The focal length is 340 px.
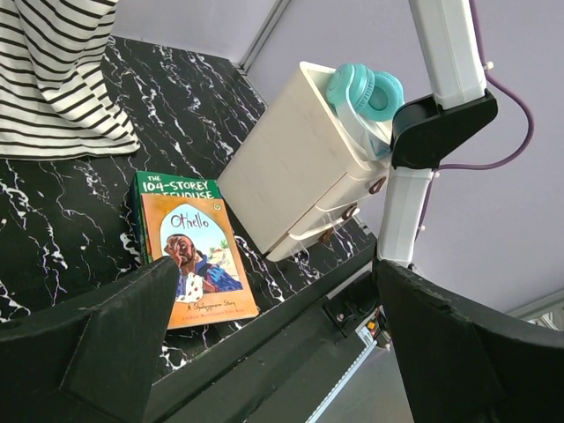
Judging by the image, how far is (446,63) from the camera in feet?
1.23

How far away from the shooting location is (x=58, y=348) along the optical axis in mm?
69

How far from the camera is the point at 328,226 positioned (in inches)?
26.05

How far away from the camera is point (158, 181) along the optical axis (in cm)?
52.1

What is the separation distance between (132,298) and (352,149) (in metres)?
0.43

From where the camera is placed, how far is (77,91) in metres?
0.52

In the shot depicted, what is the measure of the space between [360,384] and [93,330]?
0.59 m

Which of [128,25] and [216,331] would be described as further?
[128,25]

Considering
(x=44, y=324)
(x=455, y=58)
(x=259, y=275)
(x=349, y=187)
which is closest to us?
(x=44, y=324)

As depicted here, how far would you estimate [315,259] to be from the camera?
71.1 centimetres

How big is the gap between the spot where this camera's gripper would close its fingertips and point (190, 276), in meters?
0.33

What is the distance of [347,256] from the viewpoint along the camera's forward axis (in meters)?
0.79

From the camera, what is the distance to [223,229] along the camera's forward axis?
0.53m

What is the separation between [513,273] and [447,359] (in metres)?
0.88

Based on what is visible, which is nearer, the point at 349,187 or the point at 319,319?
the point at 349,187

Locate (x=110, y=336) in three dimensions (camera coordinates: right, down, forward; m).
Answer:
(-0.046, 0.032, 0.090)

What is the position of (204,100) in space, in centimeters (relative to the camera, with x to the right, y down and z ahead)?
(-19.0, -27.6, 83.0)

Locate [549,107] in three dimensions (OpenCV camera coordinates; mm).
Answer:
(545, -220, 695)

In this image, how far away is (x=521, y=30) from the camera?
2.278ft

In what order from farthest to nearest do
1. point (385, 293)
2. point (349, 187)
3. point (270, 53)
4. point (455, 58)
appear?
point (270, 53) > point (349, 187) > point (455, 58) > point (385, 293)

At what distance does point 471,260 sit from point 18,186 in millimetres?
925

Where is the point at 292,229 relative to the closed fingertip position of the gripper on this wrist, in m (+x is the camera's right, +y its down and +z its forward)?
(0.017, 0.006, 0.433)

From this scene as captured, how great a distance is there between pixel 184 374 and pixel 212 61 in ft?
2.81

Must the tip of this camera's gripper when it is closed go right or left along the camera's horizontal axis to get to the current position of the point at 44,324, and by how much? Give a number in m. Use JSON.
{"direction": "left", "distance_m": 0.047}

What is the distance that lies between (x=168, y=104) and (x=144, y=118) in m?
0.09

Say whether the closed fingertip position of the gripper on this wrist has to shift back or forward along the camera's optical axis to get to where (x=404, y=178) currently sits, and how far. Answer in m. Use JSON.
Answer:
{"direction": "forward", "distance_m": 0.325}

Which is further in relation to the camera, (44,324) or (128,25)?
(128,25)
